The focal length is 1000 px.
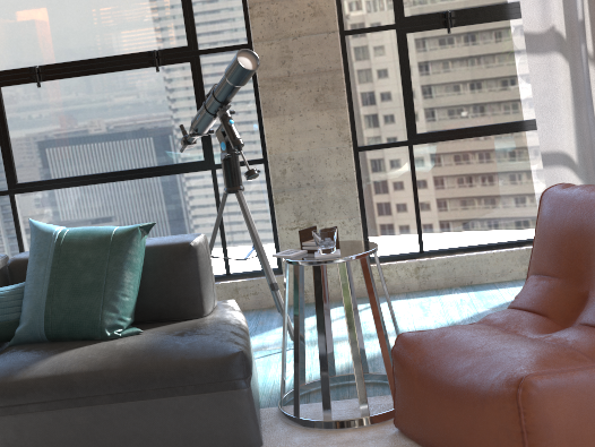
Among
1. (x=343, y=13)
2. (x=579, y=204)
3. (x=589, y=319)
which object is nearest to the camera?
(x=589, y=319)

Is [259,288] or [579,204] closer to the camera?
[579,204]

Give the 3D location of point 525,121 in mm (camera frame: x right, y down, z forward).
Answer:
(1228, -547, 5430)

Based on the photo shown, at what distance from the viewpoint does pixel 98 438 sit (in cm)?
351

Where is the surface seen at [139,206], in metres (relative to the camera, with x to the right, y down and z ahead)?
(-0.88, -0.09, 5.61)

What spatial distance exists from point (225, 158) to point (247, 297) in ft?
3.45

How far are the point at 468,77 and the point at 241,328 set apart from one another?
2.25 meters

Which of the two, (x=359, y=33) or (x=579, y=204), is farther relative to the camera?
(x=359, y=33)

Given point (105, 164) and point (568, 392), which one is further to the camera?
point (105, 164)

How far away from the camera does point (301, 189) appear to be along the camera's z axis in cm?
548

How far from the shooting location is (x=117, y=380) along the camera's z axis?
3491 mm

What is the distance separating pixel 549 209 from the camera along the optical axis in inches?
140

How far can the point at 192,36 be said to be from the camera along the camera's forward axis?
5.44m

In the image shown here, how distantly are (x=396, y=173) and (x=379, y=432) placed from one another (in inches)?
89.2

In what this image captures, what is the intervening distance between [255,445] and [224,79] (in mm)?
1884

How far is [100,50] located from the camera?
216 inches

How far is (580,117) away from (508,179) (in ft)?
1.81

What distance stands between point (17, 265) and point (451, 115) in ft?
8.28

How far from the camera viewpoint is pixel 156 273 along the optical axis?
397 cm

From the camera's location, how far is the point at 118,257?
3.81 meters

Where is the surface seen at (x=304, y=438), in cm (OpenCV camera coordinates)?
(3, 76, 354)

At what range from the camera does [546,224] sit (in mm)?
3532

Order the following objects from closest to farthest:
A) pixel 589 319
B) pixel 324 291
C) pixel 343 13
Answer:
1. pixel 589 319
2. pixel 324 291
3. pixel 343 13
